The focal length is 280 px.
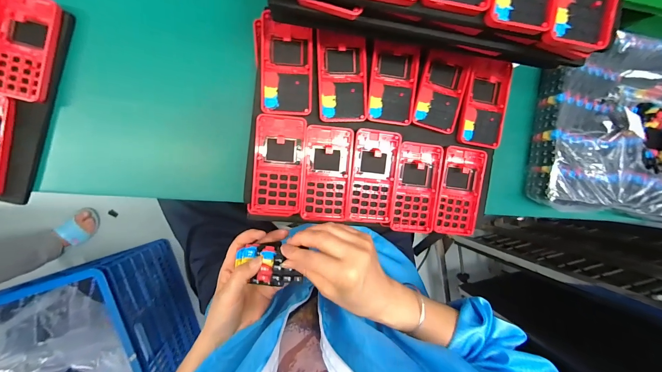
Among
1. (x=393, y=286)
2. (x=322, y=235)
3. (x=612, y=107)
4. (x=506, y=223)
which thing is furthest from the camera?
(x=506, y=223)

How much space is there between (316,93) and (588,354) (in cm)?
84.9

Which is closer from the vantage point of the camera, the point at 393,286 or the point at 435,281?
the point at 393,286

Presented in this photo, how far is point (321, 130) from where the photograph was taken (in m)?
0.364

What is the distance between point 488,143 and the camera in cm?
40.7

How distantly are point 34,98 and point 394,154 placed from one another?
0.456m

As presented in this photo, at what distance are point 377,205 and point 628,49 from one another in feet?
1.515

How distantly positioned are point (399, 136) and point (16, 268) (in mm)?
1233

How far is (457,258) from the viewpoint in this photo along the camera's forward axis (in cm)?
115.0

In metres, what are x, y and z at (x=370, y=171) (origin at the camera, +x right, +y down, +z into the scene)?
(0.054, -0.020, 0.382)

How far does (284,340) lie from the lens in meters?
0.298

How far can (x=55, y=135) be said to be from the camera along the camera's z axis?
14.43 inches

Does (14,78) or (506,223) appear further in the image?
(506,223)

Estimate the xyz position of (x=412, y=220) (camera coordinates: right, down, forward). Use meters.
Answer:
(0.115, 0.049, 0.395)

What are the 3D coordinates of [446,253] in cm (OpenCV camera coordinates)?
(48.8, 28.3, 117.1)

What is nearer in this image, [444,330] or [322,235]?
[322,235]

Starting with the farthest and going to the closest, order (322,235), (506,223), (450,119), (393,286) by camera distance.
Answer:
1. (506,223)
2. (450,119)
3. (393,286)
4. (322,235)

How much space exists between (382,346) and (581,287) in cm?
58.1

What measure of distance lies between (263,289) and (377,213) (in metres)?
0.181

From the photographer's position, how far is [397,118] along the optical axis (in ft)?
1.232

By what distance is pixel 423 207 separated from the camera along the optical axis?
0.395 meters

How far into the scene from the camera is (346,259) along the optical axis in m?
0.283

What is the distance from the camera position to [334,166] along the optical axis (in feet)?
1.235
